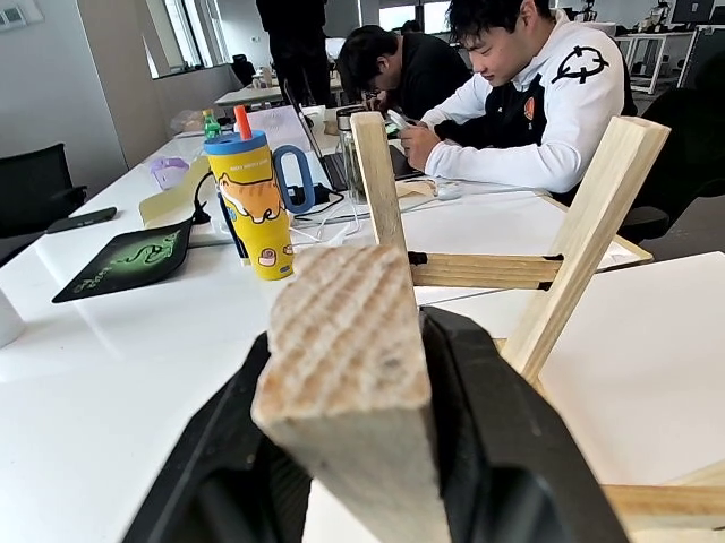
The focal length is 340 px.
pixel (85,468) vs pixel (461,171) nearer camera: pixel (85,468)
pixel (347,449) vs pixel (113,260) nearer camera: pixel (347,449)
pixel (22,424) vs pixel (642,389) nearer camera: pixel (642,389)
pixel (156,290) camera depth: 57 cm
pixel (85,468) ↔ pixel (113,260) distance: 49 cm
